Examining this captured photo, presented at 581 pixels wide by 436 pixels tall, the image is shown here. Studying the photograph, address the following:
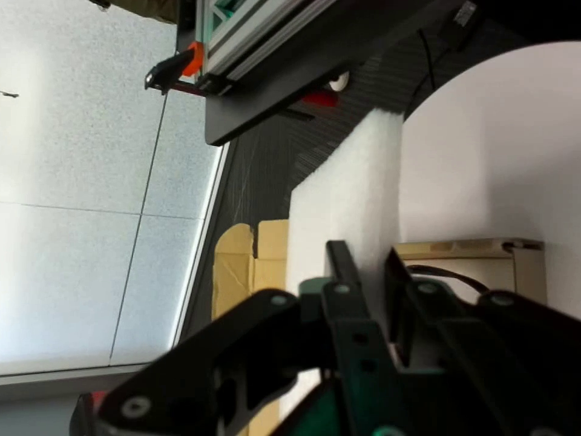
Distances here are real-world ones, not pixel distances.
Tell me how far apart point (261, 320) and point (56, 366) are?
3.103m

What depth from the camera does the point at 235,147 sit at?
2535mm

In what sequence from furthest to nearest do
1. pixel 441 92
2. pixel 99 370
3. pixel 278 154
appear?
pixel 99 370
pixel 278 154
pixel 441 92

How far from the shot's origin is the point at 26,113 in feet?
6.719

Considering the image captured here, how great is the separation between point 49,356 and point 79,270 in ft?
2.007

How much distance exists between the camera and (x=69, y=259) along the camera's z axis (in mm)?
2464

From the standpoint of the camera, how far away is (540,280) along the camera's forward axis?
0.300 metres

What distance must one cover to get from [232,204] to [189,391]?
8.098 ft

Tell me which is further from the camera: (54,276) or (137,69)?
(54,276)

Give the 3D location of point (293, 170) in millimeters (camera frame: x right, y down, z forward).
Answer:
(14, -217, 2032)

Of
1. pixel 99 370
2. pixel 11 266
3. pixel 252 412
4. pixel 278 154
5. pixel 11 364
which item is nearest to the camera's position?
pixel 252 412

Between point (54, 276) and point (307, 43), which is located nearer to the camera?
point (307, 43)

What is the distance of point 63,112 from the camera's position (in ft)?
6.965

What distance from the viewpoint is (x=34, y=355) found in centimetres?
259.9

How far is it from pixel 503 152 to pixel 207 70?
311 millimetres

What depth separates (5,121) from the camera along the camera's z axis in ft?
6.608

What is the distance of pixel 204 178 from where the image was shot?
267.9 cm

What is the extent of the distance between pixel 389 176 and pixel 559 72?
0.224 m

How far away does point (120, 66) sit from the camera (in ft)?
7.098

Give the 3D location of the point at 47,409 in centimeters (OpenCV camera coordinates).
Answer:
(-146.8, 115.4, 262.9)

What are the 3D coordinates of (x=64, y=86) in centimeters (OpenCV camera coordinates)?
(-107.3, -62.5, 207.6)

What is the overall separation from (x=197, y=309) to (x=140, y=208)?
2.648 feet
